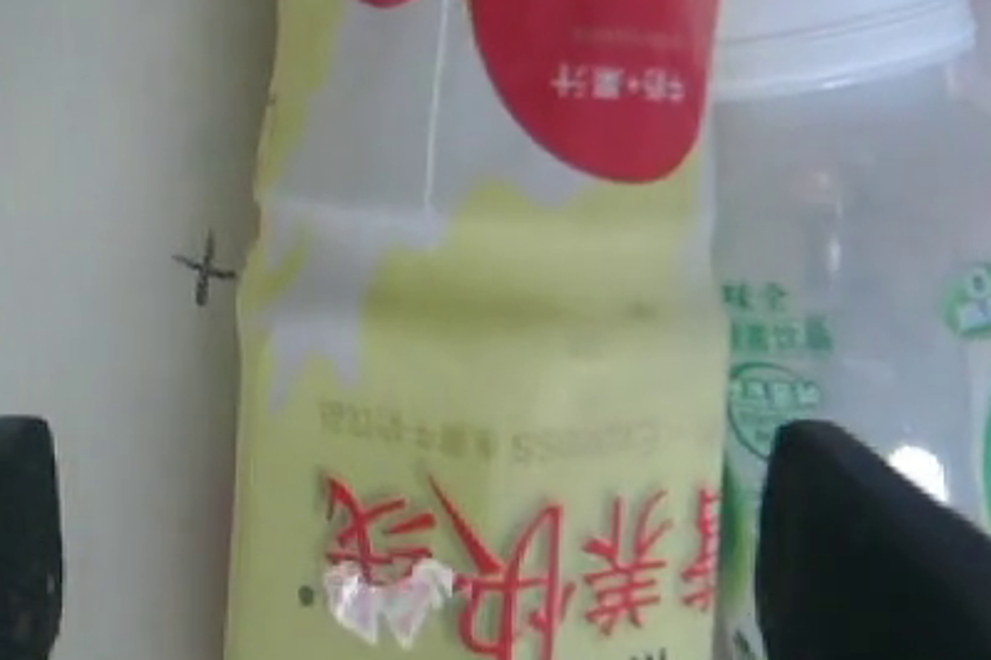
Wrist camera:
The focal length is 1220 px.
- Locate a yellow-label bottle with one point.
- <488, 368>
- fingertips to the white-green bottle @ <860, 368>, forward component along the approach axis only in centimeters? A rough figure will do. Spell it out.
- Three centimetres
